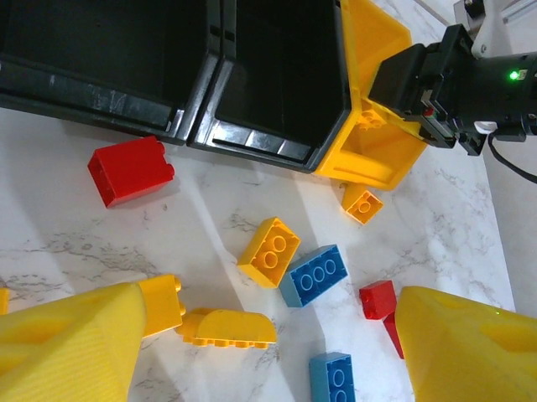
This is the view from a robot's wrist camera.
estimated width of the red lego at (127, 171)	0.034m.
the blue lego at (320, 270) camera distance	0.289m.
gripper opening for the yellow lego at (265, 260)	0.036m.
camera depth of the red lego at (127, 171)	0.199m.
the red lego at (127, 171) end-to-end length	0.048m.
